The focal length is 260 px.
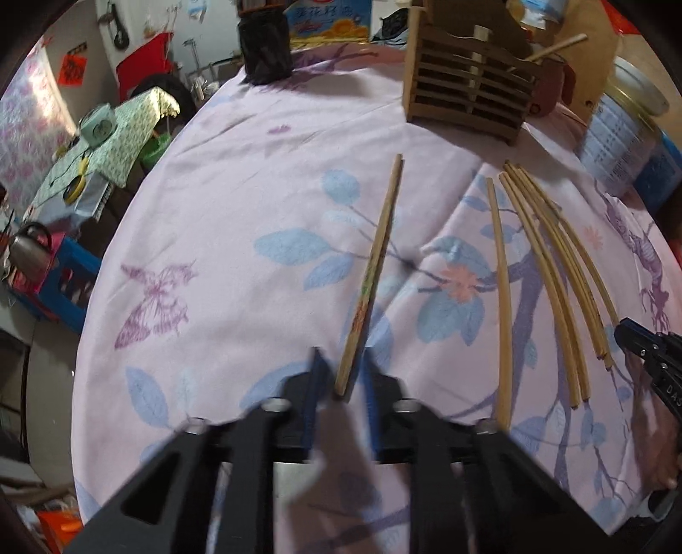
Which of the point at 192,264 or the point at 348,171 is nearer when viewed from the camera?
the point at 192,264

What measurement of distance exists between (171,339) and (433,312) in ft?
0.504

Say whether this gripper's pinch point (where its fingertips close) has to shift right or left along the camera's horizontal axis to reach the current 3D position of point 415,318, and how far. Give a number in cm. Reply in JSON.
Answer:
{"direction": "right", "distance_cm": 4.0}

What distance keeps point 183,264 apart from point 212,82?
2.345 metres

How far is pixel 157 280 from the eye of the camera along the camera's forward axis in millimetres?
146

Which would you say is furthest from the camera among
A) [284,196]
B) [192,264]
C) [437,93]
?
[437,93]

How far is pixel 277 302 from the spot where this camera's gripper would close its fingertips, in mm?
47

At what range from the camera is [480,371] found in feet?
0.413

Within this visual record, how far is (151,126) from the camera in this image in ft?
3.436

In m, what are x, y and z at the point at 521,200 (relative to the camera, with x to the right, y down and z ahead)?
(0.162, -0.082, 0.188)

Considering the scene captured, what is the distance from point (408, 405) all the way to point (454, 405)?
0.055m

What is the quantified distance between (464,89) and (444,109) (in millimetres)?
34

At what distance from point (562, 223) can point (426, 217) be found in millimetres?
154

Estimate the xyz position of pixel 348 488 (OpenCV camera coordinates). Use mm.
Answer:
(3, 95, 99)

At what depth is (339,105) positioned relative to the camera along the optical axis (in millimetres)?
255

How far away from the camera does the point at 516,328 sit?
0.137m

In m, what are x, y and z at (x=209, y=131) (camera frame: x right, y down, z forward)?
(-0.149, -0.178, 0.227)

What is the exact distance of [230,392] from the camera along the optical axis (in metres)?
0.119

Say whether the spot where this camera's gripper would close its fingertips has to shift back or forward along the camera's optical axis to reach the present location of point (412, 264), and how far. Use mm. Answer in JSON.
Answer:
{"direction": "forward", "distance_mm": 25}

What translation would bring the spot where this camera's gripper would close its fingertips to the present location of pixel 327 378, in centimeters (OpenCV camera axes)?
(-0.7, 0.9, -0.6)

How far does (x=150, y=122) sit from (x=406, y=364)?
1.841 m

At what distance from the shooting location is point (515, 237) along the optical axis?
16.9 cm

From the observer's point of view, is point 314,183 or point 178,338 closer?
point 178,338

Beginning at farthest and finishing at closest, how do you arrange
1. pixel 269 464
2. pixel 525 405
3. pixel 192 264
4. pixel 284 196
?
1. pixel 284 196
2. pixel 192 264
3. pixel 525 405
4. pixel 269 464

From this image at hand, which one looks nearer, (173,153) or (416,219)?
(416,219)

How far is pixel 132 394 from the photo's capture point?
0.365 feet

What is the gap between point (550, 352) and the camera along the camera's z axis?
12.9cm
